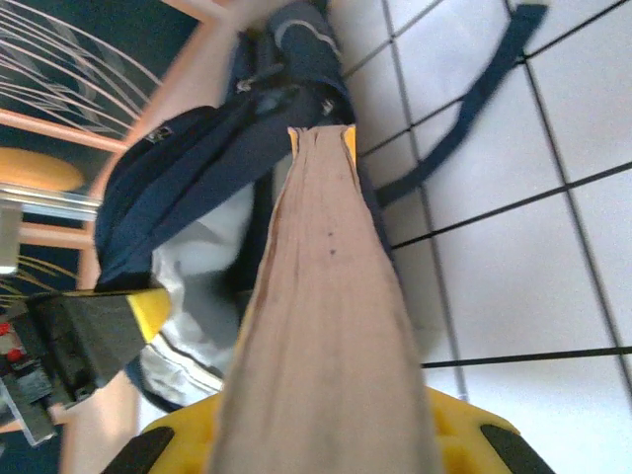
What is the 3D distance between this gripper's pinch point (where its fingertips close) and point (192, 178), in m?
0.204

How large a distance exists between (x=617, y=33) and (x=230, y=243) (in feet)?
0.978

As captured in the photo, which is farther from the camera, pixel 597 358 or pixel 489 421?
pixel 597 358

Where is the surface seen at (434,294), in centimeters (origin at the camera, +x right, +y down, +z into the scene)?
(9.3, 4.2, 30.7)

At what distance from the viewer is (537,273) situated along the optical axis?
252 mm

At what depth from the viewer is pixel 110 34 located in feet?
1.509

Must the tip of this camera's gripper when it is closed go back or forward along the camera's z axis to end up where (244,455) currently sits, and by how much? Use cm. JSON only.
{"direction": "back", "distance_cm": 3.6}

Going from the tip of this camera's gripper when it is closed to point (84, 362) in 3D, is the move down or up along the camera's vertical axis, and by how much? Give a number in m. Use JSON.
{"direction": "down", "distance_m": 0.037}

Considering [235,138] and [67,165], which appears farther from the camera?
[67,165]

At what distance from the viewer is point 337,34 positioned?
1.441 feet

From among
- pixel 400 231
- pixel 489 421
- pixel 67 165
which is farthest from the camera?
pixel 67 165

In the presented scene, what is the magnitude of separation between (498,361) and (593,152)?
0.147m

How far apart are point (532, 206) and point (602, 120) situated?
6.3 cm

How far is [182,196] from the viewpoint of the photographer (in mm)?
258

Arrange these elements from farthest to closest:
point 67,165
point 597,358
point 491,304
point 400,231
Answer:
point 67,165 → point 400,231 → point 491,304 → point 597,358

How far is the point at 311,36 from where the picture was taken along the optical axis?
41.0cm

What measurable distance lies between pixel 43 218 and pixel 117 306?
0.742 metres

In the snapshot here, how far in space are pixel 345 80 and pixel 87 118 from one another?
1.401ft

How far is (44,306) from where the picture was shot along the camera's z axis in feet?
0.726

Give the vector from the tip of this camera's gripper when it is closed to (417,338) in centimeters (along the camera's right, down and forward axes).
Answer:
(8.0, 4.4, 22.0)

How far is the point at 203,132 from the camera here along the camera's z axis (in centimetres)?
27.5

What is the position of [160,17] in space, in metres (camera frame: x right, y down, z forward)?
(-0.178, -0.257, 0.444)

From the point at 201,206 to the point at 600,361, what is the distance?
0.851ft

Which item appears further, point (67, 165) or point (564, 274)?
point (67, 165)

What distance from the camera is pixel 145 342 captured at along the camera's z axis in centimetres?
24.9

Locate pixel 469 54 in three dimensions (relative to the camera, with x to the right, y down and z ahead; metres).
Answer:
(0.123, -0.149, 0.309)

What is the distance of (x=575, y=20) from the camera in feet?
0.831
